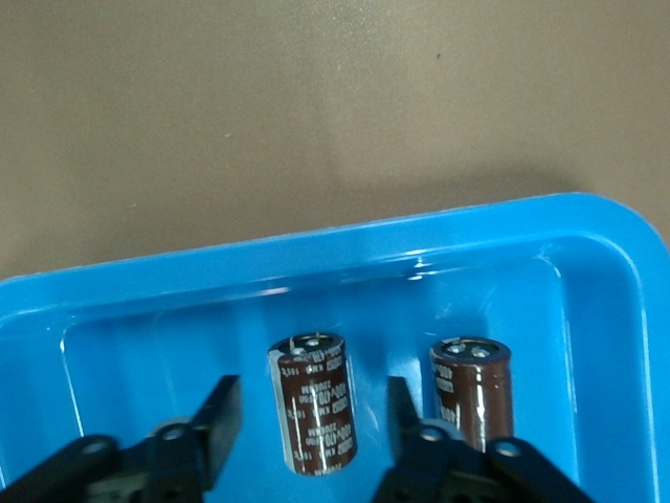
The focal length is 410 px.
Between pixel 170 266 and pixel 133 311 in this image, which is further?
pixel 133 311

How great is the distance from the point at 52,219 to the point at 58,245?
0.037 ft

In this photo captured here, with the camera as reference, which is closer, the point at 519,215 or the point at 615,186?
the point at 519,215

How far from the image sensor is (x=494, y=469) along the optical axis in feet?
0.33

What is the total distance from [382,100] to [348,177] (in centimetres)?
3.4

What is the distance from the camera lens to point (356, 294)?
0.17 meters

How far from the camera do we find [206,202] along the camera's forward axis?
169mm

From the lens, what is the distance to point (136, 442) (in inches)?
7.07

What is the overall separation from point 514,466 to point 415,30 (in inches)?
6.03

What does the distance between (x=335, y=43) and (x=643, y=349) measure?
160 millimetres

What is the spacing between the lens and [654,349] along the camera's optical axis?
13.8 cm

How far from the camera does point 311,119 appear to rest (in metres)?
0.16

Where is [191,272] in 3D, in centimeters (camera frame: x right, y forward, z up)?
(-5.1, 14.0, -0.6)

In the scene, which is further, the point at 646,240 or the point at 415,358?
the point at 415,358

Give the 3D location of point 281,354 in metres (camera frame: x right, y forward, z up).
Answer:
(-0.021, 0.149, -0.036)

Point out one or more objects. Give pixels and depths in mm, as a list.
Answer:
- tray (345, 236): 137 mm
- electrolytic capacitor (314, 403): 145 mm

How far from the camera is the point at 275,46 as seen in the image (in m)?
0.16

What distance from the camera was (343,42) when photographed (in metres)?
0.16
